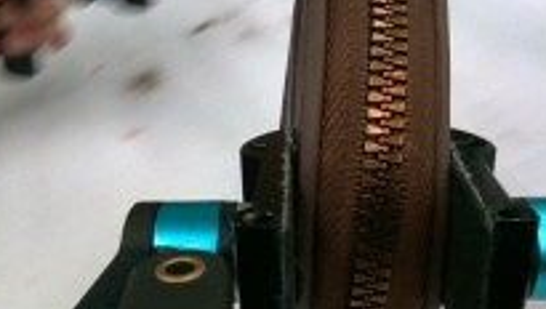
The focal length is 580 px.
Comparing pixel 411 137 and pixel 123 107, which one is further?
pixel 123 107

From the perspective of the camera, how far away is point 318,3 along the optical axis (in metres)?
0.097

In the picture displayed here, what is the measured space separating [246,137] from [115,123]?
3.72 inches

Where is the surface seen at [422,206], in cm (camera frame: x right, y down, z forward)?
(2.4, 0.8, 9.1)

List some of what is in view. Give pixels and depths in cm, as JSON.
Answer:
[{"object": "pouch", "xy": [366, 115], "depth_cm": 9.0}]

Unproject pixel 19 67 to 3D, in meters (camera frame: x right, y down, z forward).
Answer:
(-0.156, -0.053, 0.377)

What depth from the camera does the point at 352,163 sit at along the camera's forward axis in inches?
3.52

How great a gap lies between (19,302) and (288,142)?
0.704 ft

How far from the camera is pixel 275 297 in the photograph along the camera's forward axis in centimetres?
8.2

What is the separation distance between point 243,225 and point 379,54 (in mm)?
34

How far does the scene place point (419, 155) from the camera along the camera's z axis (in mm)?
90

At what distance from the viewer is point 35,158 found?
0.358m

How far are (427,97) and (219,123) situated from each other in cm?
24.8

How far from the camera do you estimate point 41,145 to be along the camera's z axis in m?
0.368

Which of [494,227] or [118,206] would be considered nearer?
[494,227]

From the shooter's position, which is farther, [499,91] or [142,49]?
[142,49]

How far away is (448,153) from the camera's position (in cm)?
9.3

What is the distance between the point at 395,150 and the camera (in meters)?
0.090
